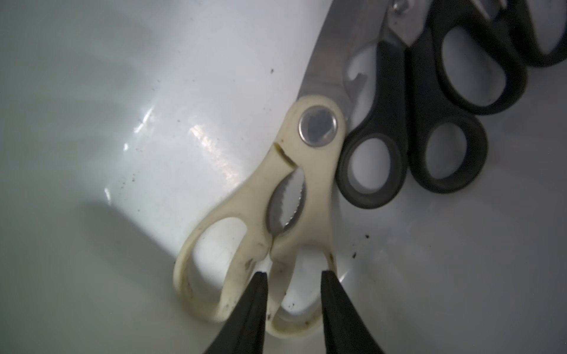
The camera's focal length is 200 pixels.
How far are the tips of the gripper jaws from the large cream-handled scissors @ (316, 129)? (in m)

around 0.071 metres

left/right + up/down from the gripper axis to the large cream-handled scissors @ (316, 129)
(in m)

right: 0.009 metres / up: 0.066 metres

